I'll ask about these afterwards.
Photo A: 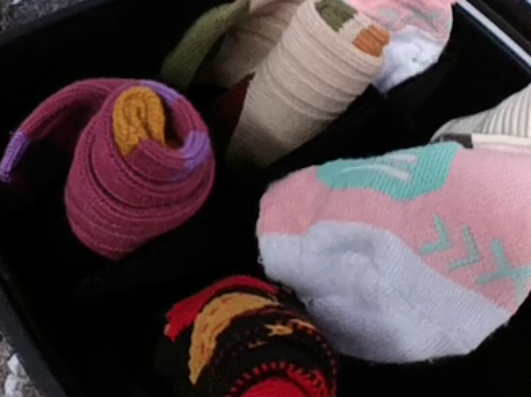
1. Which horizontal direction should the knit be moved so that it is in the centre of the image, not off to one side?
right
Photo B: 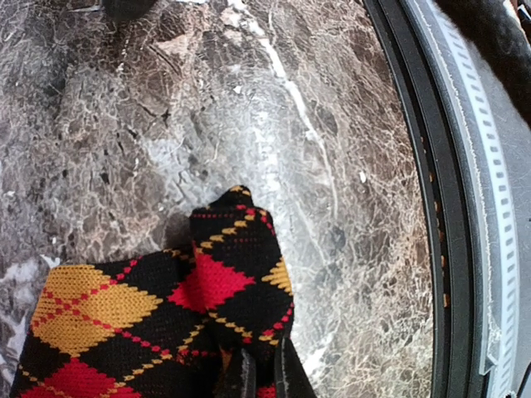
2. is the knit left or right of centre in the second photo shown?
left
